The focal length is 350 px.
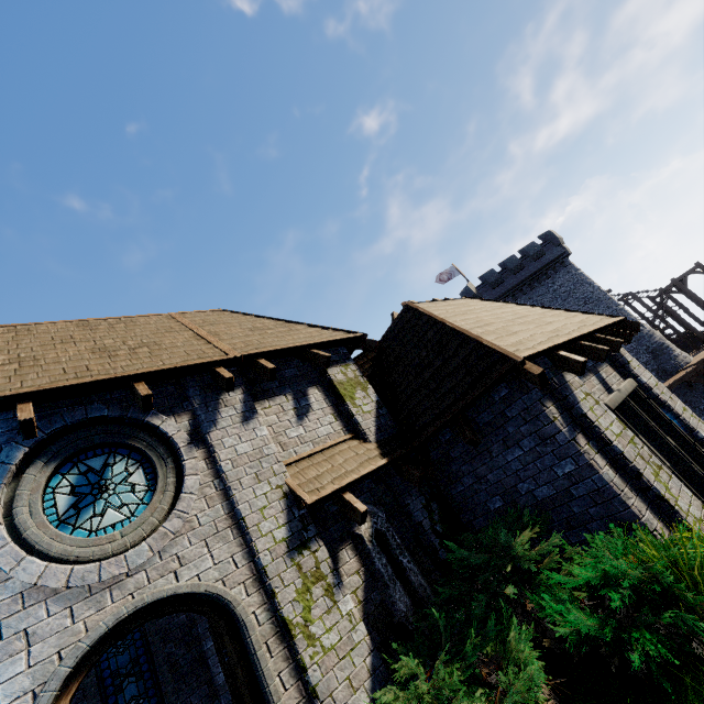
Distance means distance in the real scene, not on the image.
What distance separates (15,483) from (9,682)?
215 cm

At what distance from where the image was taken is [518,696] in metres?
3.36

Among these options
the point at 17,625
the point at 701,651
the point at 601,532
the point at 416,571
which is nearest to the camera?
the point at 701,651

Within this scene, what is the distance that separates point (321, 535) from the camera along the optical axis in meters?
5.83

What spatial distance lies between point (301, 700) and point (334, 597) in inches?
44.2

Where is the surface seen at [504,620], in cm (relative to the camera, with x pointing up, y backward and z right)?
(-324, -425, 184)

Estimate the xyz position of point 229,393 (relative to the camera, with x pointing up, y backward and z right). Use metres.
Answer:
(-0.77, -6.53, -2.28)

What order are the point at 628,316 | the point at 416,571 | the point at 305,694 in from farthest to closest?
1. the point at 628,316
2. the point at 416,571
3. the point at 305,694

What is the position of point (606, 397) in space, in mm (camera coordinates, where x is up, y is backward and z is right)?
(-932, -7184, 5197)

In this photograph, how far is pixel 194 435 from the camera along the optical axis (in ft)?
19.2

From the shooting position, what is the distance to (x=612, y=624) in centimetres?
352

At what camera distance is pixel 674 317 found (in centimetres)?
3441

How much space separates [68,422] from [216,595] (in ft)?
10.5

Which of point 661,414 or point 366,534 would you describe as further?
point 661,414

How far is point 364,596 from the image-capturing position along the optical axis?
552 centimetres

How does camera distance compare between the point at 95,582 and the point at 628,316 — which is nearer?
the point at 95,582

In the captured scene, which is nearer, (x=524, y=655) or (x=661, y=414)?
(x=524, y=655)

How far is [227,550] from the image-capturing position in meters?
5.00

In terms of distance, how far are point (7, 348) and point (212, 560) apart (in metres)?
5.23

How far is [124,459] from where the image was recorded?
5387 millimetres

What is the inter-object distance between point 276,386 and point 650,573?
245 inches

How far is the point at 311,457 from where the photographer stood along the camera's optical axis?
668 cm

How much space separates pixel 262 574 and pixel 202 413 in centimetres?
269
